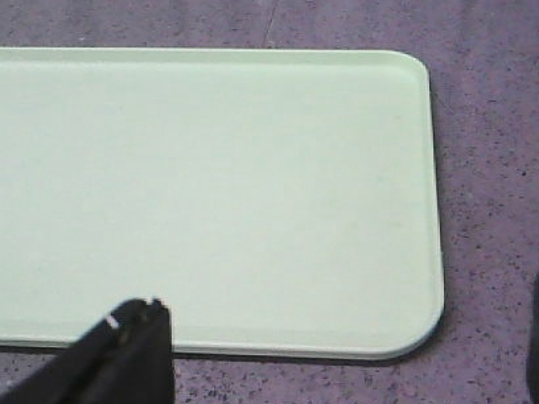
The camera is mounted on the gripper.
In this image, how far are the gripper's fingertips from the tray at (247, 188)? Roughly is fine.
Answer: around 28 cm
